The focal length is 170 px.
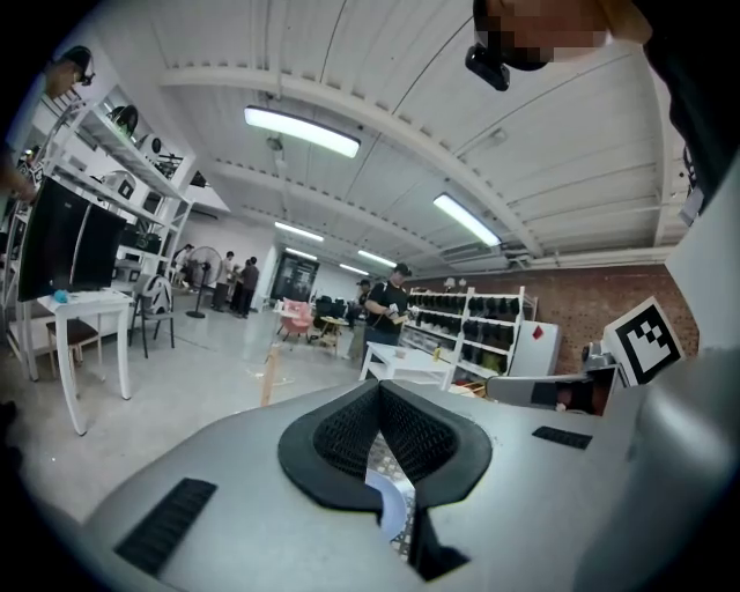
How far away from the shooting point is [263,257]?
178.60 inches

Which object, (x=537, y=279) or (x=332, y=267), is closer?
(x=537, y=279)

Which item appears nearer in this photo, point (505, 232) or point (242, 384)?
point (242, 384)

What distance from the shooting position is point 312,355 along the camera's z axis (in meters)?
3.039

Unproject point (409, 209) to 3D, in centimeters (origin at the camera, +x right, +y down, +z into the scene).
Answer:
(57.5, -141.9, 272.6)

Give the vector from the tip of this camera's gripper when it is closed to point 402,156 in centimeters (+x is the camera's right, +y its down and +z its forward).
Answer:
(31.0, -165.0, 159.3)

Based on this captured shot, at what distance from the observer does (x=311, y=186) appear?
2.653 metres

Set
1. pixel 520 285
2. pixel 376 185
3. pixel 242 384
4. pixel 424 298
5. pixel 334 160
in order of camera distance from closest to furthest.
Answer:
pixel 242 384 → pixel 334 160 → pixel 376 185 → pixel 520 285 → pixel 424 298

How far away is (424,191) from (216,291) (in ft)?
16.567

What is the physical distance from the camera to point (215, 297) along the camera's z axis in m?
3.515

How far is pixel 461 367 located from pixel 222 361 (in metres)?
3.584

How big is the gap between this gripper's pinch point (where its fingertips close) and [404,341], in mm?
4508

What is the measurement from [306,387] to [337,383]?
1.551ft

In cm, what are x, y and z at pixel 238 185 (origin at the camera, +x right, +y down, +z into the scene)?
(-284.6, -228.5, 275.6)

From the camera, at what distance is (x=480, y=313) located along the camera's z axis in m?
2.783

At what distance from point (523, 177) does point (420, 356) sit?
7.508 ft

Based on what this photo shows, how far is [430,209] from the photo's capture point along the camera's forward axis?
2558 millimetres

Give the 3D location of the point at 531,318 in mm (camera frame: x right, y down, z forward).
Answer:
(2534, 386, 2288)

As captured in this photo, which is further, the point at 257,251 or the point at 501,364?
the point at 257,251

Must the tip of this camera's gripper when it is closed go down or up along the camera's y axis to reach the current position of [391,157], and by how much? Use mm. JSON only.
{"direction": "up", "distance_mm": 1680}

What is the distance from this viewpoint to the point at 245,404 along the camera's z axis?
1.213 metres

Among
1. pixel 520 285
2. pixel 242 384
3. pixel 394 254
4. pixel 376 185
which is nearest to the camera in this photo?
pixel 242 384

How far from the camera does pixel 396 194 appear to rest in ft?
8.007

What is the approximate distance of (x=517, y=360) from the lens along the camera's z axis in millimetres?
1962

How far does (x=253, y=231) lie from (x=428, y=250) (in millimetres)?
4819

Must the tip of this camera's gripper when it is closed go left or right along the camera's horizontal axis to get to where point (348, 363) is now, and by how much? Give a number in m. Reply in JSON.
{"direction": "left", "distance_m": 0.515}

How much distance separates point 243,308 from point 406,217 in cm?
442.9
